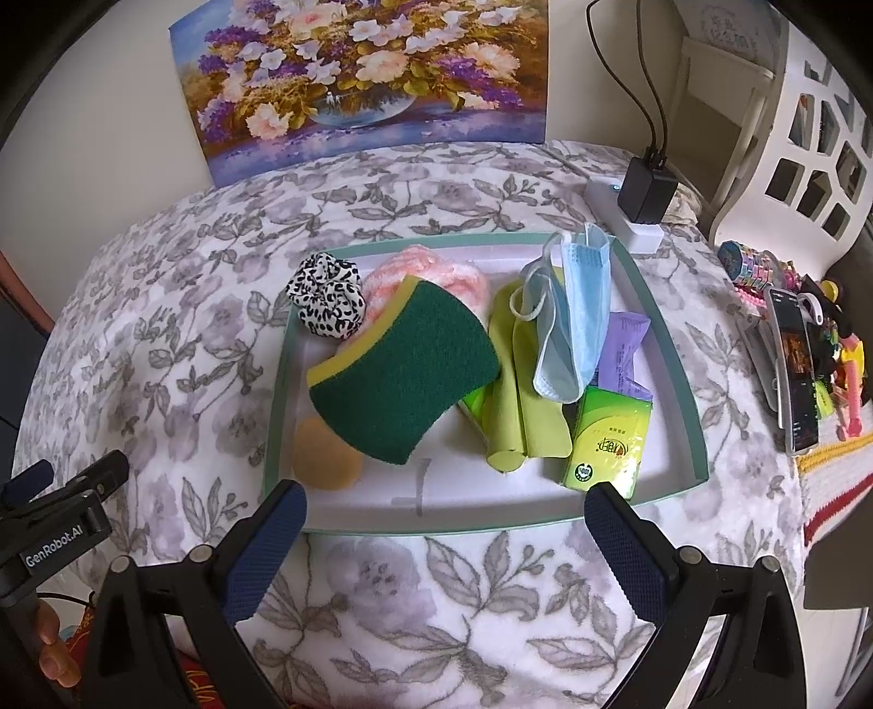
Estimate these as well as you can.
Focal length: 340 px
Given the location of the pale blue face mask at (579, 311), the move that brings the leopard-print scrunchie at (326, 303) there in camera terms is 153 mm right, 18 mm down and 56 mm back.
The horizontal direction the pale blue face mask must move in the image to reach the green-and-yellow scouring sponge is left.
